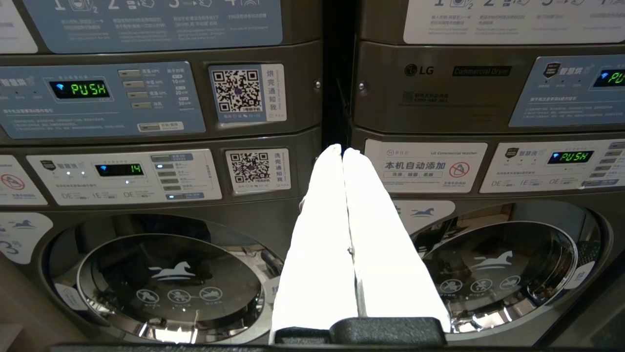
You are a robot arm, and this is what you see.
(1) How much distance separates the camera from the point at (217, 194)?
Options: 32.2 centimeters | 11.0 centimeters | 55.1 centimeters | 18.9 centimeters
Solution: 55.1 centimeters
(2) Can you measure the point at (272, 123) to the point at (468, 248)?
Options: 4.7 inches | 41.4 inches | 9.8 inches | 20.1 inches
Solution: 20.1 inches
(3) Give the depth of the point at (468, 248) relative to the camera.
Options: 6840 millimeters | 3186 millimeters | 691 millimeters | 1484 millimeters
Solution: 691 millimeters
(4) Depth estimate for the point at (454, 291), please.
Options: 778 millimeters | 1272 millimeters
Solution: 778 millimeters
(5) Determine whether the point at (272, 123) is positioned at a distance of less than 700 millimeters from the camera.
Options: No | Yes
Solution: Yes
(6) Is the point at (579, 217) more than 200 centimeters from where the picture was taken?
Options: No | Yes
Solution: No
